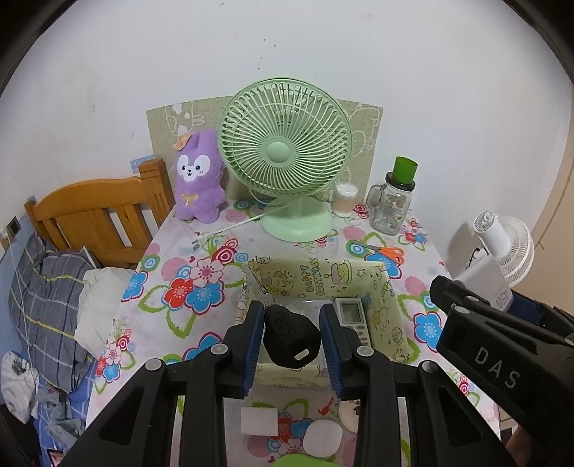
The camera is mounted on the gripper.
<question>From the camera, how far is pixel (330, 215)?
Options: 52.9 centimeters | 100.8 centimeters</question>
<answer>52.9 centimeters</answer>
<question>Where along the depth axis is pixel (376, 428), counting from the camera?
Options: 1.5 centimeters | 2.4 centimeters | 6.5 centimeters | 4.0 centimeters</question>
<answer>4.0 centimeters</answer>
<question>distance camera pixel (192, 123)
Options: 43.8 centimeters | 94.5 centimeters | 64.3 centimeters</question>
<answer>43.8 centimeters</answer>
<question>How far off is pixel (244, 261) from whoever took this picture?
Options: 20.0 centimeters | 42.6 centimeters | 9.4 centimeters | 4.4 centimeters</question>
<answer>42.6 centimeters</answer>
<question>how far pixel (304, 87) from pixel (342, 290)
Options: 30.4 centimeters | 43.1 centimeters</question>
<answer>30.4 centimeters</answer>
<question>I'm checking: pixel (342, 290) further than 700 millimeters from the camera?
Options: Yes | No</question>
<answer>No</answer>
